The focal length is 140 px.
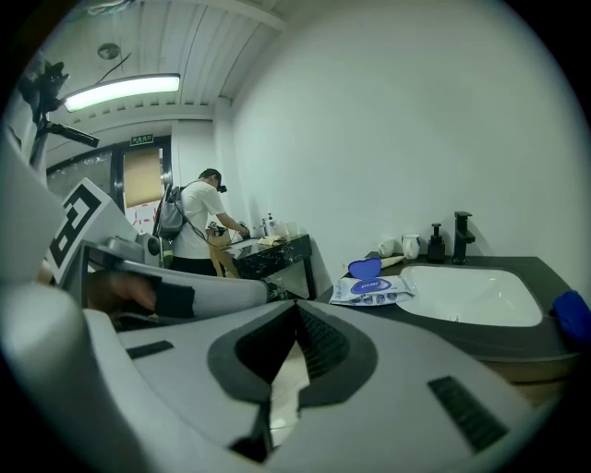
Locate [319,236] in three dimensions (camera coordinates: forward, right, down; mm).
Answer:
(886, 157, 18)

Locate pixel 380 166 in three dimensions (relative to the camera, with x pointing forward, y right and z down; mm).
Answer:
(520, 374, -295)

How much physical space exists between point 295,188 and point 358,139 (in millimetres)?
504

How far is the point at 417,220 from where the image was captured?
461 mm

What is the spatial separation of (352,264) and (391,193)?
1.186 feet

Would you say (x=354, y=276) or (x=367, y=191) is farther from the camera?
(x=367, y=191)

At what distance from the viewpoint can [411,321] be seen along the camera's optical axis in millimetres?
214

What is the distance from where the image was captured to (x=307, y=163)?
0.806 meters

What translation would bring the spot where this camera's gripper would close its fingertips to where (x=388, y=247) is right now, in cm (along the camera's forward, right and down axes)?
(42.2, 40.2, 0.3)

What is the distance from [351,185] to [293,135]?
0.550 meters

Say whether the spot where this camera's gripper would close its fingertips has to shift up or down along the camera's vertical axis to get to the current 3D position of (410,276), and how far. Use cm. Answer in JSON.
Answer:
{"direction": "down", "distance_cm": 9.0}

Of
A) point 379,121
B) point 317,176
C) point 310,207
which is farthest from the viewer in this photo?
point 310,207

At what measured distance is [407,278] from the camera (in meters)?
0.371

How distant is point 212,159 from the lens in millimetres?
1596

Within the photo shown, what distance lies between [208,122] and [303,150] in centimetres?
185.4

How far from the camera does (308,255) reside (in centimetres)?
92.9

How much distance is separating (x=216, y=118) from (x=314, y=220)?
1.916m

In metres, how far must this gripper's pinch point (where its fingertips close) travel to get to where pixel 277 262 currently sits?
0.672

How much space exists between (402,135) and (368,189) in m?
0.279

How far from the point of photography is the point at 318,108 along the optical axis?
641 millimetres

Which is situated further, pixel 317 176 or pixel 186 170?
pixel 186 170

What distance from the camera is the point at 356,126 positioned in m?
0.533

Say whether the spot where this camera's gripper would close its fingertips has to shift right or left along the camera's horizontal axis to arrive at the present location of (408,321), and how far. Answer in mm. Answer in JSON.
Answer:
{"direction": "right", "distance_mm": 244}

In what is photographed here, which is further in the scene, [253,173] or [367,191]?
[253,173]

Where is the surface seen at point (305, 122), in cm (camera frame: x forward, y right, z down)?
(73.3, 6.0, -69.8)

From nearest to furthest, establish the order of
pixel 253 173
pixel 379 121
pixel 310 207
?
pixel 379 121 → pixel 310 207 → pixel 253 173

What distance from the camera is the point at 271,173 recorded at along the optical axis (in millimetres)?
1095
